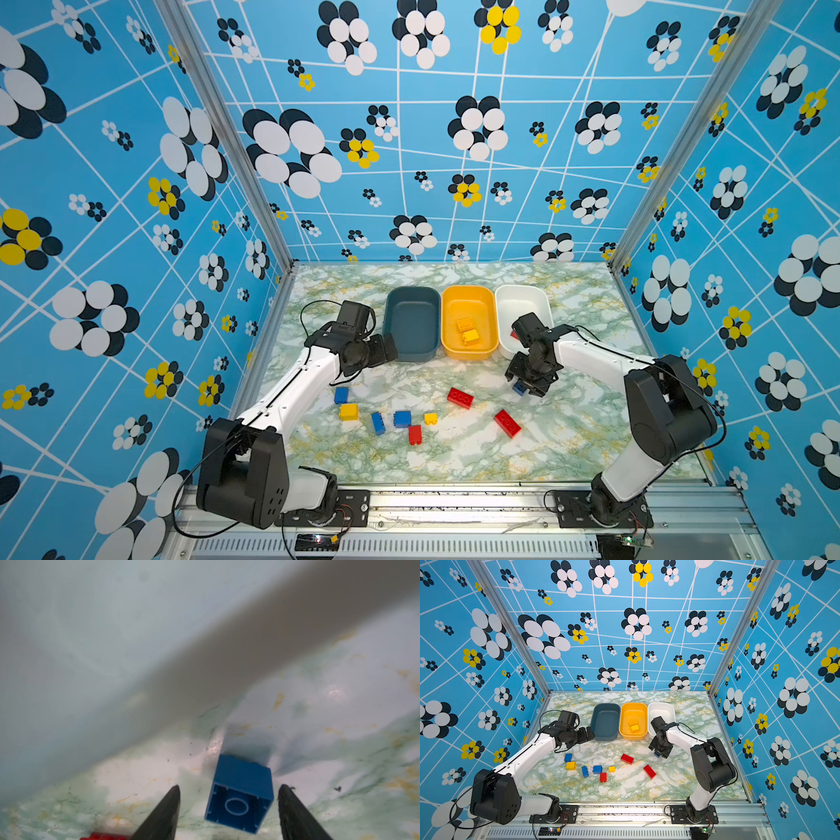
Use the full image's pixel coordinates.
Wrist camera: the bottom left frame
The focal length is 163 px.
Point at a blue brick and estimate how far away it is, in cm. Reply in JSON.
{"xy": [240, 793], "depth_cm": 8.9}
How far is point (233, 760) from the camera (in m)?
0.098
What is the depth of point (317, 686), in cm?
8.1
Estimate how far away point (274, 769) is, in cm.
10.5
